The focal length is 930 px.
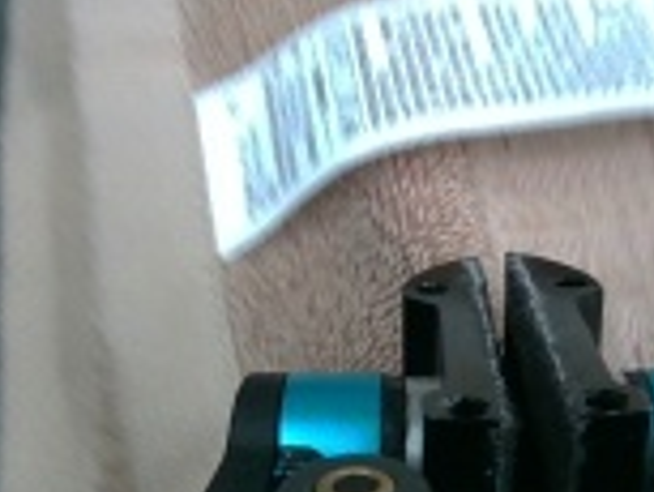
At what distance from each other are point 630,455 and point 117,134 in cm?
11.8

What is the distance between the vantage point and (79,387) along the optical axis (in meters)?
0.146

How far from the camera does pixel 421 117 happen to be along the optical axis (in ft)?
0.513

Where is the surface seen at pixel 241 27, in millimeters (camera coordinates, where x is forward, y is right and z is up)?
(179, -16, 41)

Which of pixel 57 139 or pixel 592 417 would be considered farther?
pixel 57 139

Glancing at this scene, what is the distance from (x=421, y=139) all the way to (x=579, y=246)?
3.1cm

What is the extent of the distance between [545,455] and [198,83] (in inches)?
4.33

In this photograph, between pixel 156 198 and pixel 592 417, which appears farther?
pixel 156 198

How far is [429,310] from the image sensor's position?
0.342 feet

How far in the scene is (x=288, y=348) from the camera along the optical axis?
144 mm

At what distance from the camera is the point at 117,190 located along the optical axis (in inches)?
6.50

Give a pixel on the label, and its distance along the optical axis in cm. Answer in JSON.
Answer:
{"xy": [519, 57], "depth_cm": 16.6}

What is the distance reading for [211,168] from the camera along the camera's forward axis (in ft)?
0.545

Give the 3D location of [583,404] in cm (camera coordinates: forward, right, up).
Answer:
(7.9, 2.3, -1.4)

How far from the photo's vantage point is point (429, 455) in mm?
81

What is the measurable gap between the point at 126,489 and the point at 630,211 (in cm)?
9.1

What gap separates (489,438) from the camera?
80 mm
